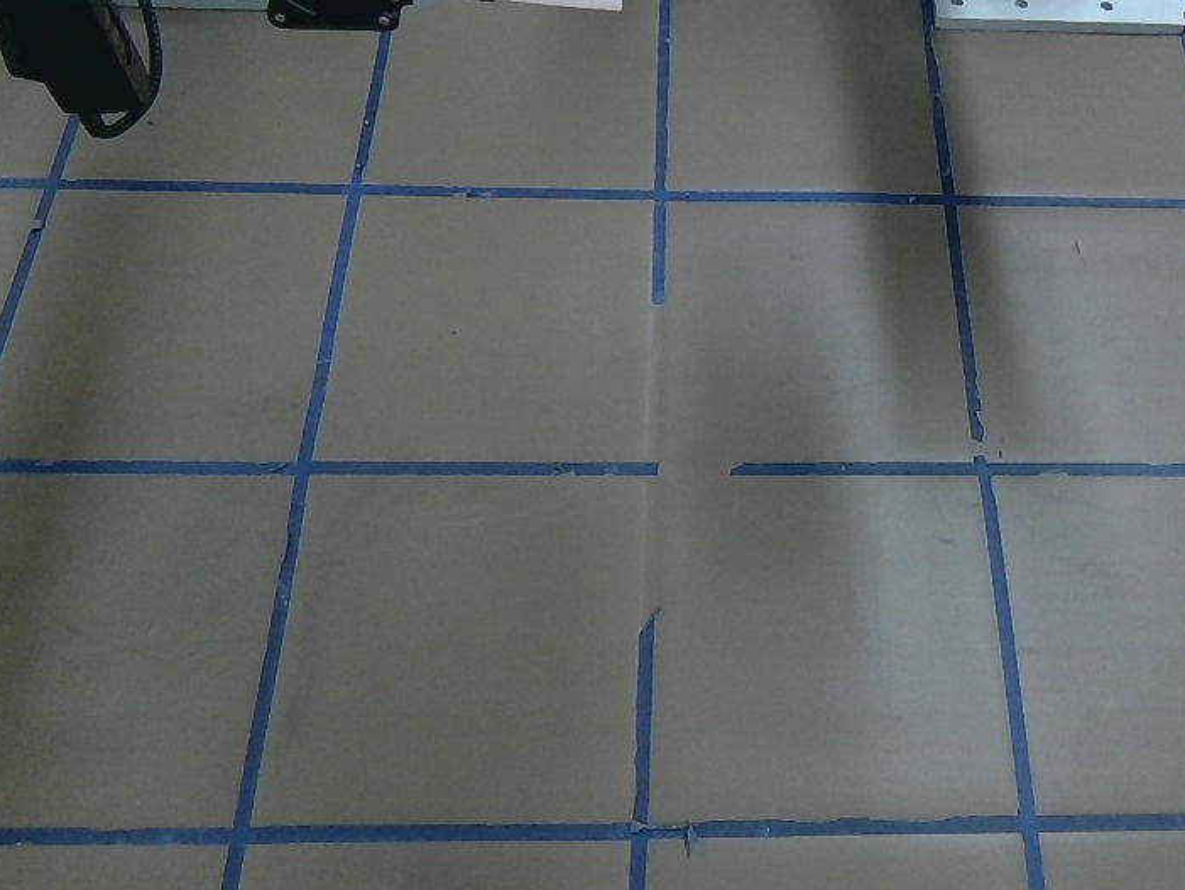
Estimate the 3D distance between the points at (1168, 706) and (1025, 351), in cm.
27.1
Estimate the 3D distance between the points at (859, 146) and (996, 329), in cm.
19.8
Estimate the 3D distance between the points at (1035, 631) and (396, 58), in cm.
70.7
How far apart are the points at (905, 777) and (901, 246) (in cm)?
40.3
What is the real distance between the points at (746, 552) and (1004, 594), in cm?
18.2
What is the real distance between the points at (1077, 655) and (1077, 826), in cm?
10.7
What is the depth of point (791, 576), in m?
0.819
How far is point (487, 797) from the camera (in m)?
0.740
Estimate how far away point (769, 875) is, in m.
0.722
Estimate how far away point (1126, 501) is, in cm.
85.8
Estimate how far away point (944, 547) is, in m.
0.831
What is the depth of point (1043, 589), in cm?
82.3
